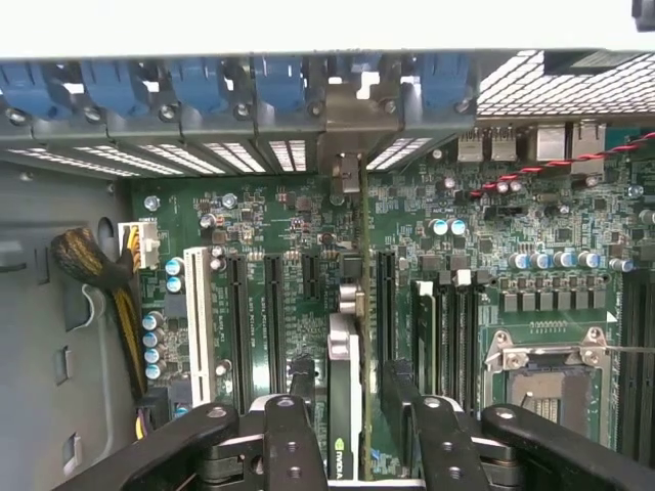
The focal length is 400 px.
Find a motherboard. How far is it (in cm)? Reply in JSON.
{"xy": [494, 288], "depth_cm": 22.9}
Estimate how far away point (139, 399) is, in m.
0.22
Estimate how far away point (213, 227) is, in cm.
22.0
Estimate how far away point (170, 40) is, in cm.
6.9
